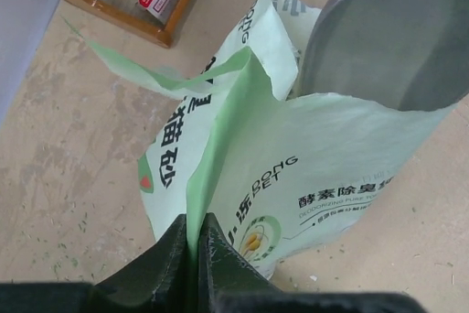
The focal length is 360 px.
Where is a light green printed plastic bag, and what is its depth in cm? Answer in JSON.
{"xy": [287, 172], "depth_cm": 19.8}
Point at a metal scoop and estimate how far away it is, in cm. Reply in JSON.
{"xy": [407, 35], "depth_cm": 14.8}
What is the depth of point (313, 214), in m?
0.234
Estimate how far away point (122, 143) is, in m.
0.459
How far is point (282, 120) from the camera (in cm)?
16.9
